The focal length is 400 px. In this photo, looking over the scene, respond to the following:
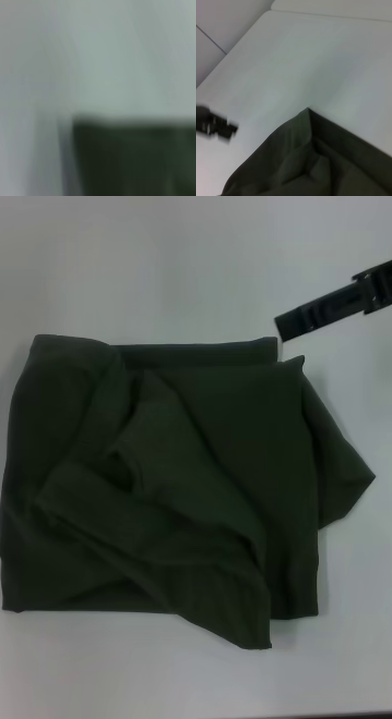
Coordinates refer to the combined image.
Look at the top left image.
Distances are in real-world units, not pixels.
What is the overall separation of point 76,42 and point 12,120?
0.335 feet

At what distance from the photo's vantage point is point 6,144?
0.264 metres

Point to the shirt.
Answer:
(159,191)

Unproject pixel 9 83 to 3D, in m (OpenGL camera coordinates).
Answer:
(-0.064, 0.011, -0.284)

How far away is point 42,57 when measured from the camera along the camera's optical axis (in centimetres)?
31.2

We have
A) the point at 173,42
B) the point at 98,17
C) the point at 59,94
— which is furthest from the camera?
the point at 173,42

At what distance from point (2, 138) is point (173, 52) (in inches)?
9.21

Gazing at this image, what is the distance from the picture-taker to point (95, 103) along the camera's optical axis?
0.331 m

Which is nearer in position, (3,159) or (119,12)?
(3,159)

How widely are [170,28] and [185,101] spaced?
0.085 m

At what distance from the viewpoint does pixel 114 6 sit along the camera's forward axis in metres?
0.392

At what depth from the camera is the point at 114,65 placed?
0.362 meters

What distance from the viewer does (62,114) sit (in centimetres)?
30.4

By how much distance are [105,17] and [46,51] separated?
0.285 feet

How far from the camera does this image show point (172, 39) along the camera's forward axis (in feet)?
1.440

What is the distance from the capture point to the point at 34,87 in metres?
0.297

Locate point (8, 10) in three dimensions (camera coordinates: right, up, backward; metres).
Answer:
(-0.070, 0.068, -0.308)
